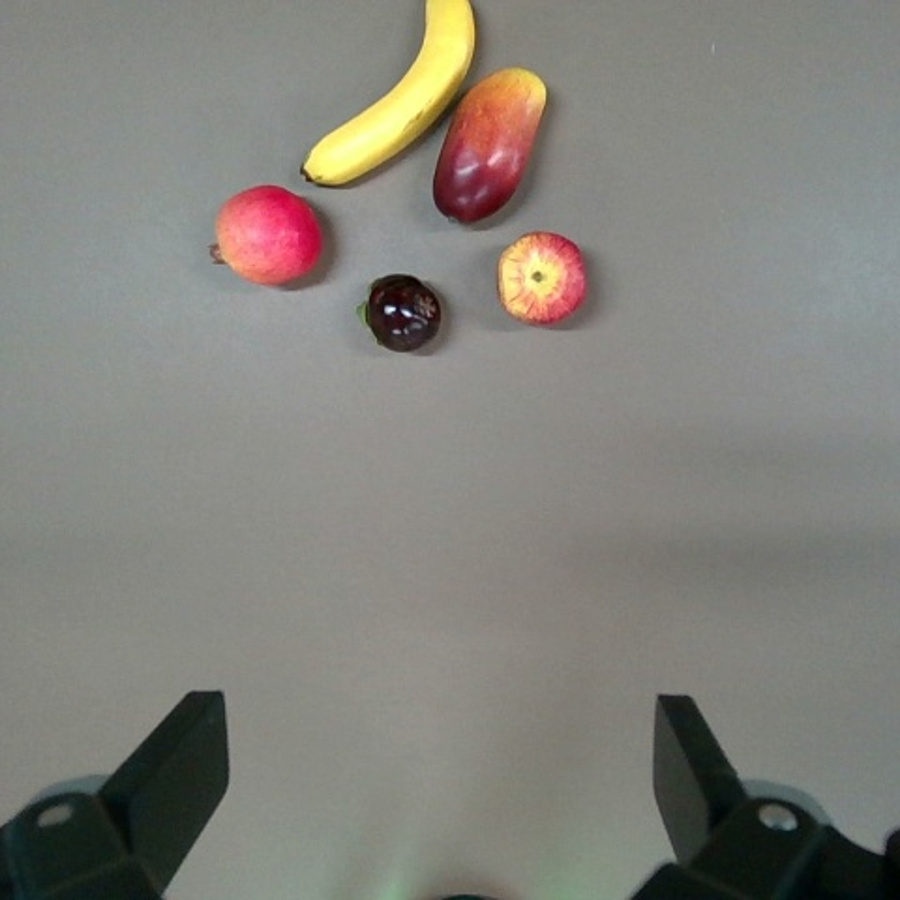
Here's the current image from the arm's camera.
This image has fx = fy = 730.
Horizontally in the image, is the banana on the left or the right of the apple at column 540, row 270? left
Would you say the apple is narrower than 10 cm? Yes.
